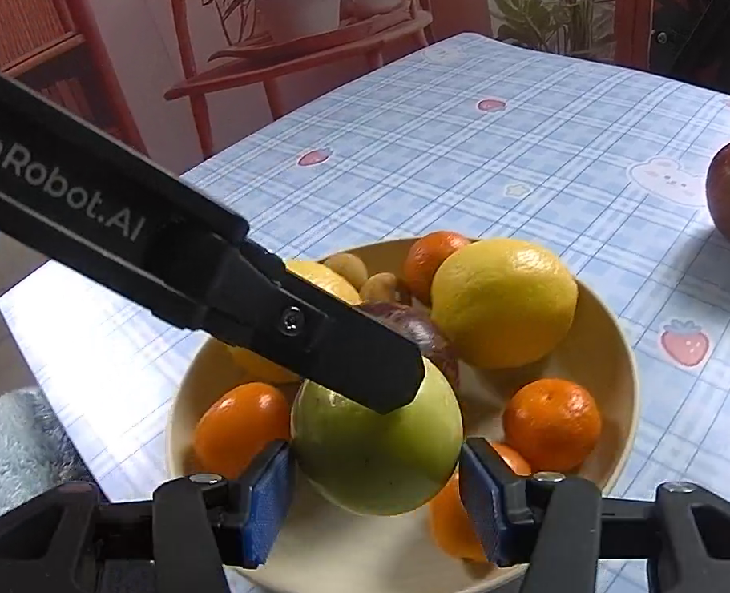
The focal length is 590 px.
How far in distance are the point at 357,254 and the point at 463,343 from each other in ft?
0.32

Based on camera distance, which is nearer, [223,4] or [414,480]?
[414,480]

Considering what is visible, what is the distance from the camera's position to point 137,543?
0.274 feet

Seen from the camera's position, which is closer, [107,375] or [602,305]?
[602,305]

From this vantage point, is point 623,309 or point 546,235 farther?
point 546,235

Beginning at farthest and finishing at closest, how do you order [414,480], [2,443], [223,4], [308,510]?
[223,4]
[2,443]
[308,510]
[414,480]

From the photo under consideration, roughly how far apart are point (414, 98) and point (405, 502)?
1.531 ft

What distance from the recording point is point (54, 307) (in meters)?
0.39

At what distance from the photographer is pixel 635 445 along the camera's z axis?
8.65 inches

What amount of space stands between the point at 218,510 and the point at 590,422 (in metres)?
0.15

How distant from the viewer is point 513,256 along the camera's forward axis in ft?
0.78

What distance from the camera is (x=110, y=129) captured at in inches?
35.10

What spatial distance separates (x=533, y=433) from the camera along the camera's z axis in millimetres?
204

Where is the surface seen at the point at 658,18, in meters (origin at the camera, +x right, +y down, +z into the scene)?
(0.655, -0.624, 1.120)

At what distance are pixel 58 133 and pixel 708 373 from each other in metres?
0.26

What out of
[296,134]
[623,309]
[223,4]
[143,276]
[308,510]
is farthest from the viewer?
[223,4]

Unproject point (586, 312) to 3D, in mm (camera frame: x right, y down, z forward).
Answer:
(96, 7, 247)

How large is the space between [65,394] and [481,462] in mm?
283

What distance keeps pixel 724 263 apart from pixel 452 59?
0.41m

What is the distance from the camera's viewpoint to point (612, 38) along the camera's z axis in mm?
1066

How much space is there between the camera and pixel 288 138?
1.709 feet

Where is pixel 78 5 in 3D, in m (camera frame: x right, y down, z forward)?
(-0.442, -0.449, 0.766)

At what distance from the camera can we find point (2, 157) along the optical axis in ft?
0.23
